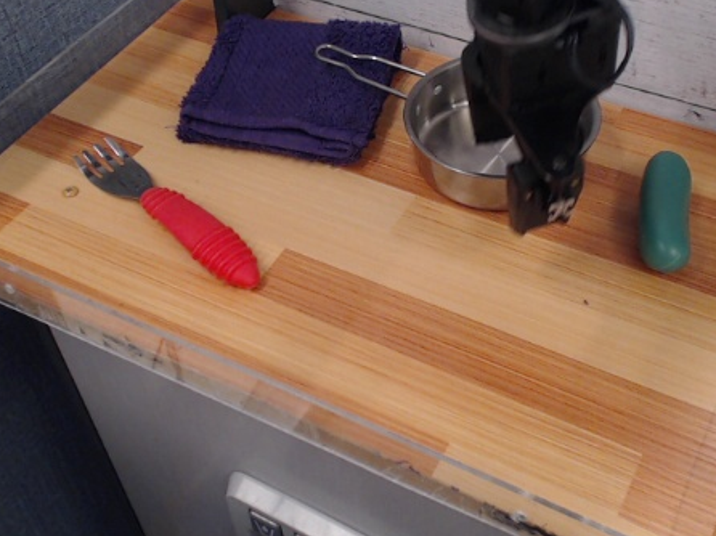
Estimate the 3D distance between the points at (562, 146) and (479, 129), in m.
0.088
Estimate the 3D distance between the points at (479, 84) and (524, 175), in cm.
6.0
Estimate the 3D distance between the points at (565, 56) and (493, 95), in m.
0.036
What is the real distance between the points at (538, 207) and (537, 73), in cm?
6.9
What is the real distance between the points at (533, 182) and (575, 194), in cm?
2.5
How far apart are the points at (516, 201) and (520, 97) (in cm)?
4.4
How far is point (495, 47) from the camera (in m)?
0.370
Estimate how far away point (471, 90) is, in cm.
43.5
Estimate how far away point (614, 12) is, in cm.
35.8
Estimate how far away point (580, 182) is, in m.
0.395
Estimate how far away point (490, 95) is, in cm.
39.5
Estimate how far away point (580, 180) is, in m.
0.394
